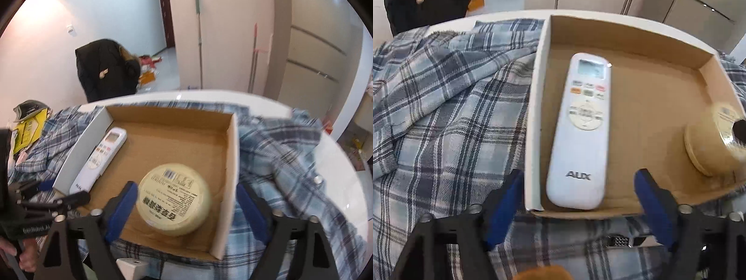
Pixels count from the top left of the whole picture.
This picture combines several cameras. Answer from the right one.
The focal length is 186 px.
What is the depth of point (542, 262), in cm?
10.2
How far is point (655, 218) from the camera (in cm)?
7.6
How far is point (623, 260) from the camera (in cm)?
11.1
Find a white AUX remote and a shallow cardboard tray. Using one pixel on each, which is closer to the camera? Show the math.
White AUX remote: pixel (581, 130), depth ≈ 14.0 cm
Shallow cardboard tray: pixel (640, 112), depth ≈ 17.8 cm
Comparison: 14.0 < 17.8
Closer to the camera: white AUX remote
